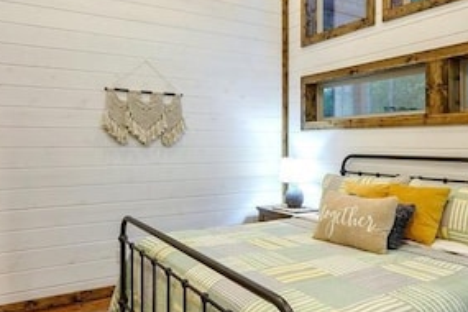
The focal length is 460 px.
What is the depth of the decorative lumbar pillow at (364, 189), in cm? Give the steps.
Opposite edges: (342, 188), (390, 190)
Real size ≈ 34.3 cm
Apparent size = √((390 − 342)² + (190 − 188)²) = 48 px
Distance = focal length × real size / apparent size = 460 × 34.3 / 48 = 328.7 cm
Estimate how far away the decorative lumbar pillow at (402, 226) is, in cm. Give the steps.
Opposite edges: (407, 204), (393, 250)
Real size ≈ 30.3 cm
Apparent size = √((407 − 393)² + (250 − 204)²) = 48 px
Distance = focal length × real size / apparent size = 460 × 30.3 / 48 = 290.4 cm
